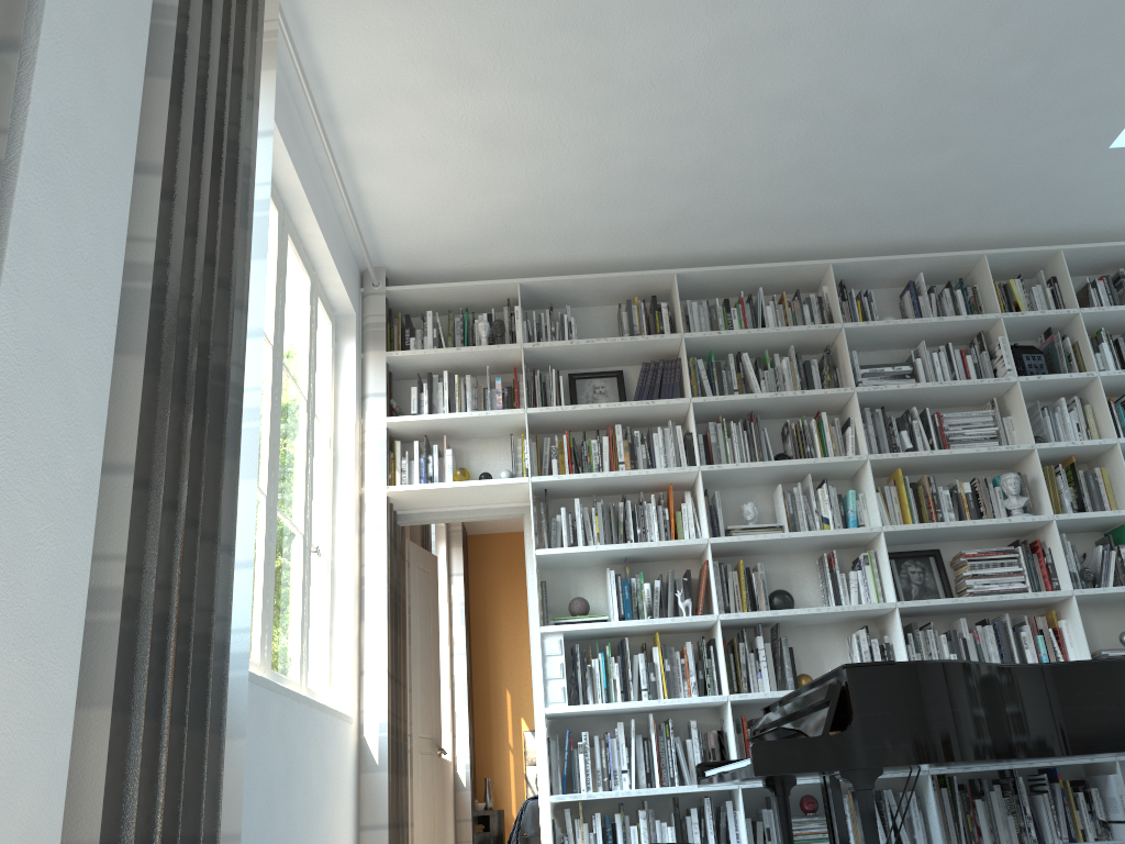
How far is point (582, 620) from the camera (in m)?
4.737
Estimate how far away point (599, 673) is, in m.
4.648
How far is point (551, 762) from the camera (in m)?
4.505
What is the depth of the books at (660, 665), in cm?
465.6
